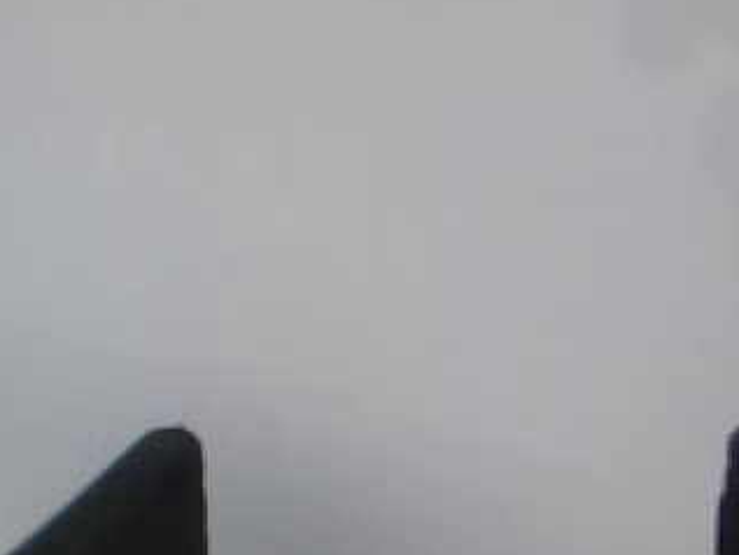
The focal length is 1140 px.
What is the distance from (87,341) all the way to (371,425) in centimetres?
9.6

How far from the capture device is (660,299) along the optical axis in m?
0.411

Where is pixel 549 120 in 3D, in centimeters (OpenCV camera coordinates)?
(6.5, -5.7, 41.0)

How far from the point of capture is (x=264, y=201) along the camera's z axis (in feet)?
1.278

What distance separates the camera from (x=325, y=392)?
387 mm

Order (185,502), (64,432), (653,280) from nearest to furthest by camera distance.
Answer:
(185,502), (64,432), (653,280)

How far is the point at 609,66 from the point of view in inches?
16.38

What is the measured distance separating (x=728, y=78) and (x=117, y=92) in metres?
0.223

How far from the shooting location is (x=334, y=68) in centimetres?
39.8

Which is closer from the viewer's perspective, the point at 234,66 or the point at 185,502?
the point at 185,502

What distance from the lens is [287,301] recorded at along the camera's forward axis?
0.388 metres

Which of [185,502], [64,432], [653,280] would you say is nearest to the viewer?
[185,502]

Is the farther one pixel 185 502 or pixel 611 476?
pixel 611 476

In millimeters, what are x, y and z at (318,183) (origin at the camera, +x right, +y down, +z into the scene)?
(-18, -32, 393)

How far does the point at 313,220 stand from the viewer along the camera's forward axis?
39.2 cm

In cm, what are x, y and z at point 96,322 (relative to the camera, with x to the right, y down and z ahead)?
(-8.7, 1.4, 37.7)

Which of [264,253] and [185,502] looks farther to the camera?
[264,253]

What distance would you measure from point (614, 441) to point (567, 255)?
0.067 metres

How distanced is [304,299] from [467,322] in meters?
0.057

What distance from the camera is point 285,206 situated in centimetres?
39.1

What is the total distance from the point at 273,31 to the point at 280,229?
6.9cm

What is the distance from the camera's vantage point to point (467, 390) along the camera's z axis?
1.298 ft

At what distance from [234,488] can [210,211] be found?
0.091 m
